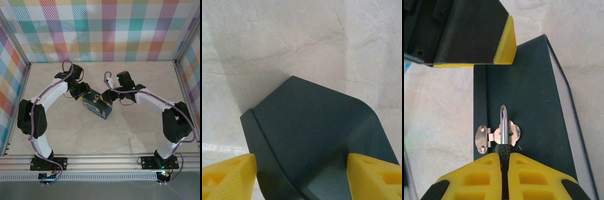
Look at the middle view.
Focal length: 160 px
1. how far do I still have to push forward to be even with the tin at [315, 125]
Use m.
0.015 m
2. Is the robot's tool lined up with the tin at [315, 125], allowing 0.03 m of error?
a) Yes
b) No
a) Yes
